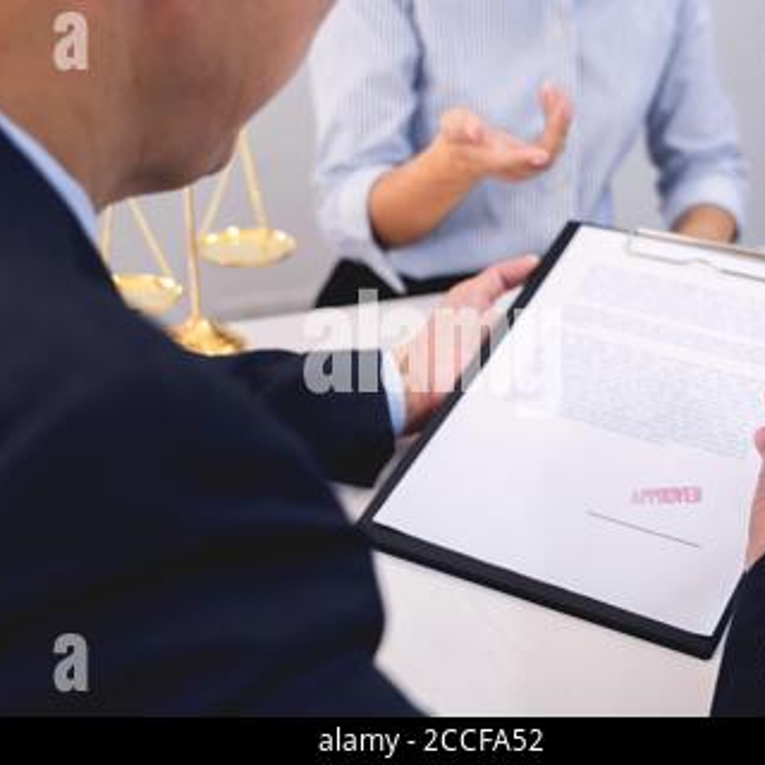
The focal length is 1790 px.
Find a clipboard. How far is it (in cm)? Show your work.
Pixel: (536, 586)
Edge pixels: (493, 586), (704, 242)
Apparent size = sqrt((704 - 493)^2 + (586 - 242)^2) = 404 px
True size: about 25.8 cm
Distance = focal length * true size / apparent size = 1790 * 25.8 / 404 = 114.3 cm
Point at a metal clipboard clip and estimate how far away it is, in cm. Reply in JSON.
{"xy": [711, 256], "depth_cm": 133.4}
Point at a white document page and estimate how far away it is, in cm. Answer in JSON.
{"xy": [620, 429], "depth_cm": 119.6}
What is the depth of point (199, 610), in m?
0.790
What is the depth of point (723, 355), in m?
1.242
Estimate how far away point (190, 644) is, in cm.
79.0
